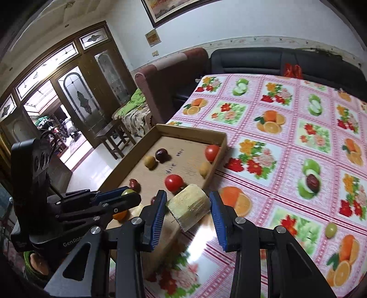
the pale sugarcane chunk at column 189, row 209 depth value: 10 cm
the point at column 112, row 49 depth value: 209 cm
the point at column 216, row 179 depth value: 25 cm
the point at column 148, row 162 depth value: 30 cm
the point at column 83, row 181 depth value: 190 cm
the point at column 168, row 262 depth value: 17 cm
